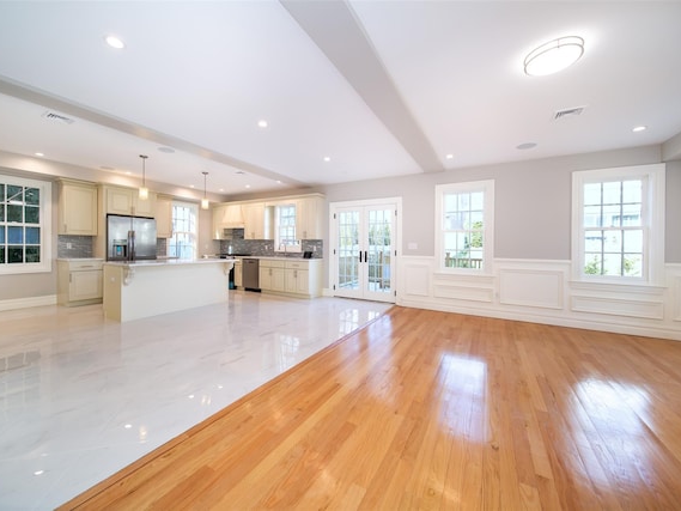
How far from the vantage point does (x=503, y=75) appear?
246 centimetres

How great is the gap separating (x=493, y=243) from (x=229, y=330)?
4628 millimetres

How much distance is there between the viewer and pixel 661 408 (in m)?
2.27

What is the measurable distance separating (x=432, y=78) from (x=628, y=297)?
435 cm

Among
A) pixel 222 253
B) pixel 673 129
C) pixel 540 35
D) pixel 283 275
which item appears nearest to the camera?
pixel 540 35

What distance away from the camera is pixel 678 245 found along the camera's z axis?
3.98 m

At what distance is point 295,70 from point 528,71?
1908mm

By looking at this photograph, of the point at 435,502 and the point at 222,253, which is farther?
the point at 222,253

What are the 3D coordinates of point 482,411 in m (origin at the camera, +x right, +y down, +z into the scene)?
(1.07, 1.19, 2.15)

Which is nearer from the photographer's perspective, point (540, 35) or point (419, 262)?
point (540, 35)

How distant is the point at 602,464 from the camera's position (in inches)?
65.4

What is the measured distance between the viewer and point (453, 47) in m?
2.10

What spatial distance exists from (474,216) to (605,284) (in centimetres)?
209

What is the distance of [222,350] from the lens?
313cm

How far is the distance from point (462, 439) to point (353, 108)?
3.08m

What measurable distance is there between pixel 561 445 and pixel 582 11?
108 inches

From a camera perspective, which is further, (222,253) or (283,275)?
(222,253)

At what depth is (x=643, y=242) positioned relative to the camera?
13.8ft

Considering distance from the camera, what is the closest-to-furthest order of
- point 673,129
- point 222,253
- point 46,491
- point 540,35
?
1. point 46,491
2. point 540,35
3. point 673,129
4. point 222,253

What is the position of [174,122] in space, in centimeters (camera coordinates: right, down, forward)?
(-205, -163, 327)

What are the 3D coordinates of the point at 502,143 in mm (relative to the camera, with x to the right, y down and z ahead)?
(2277, -1600, 4028)

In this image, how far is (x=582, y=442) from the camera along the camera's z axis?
1851 mm

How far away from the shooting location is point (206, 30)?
188 centimetres
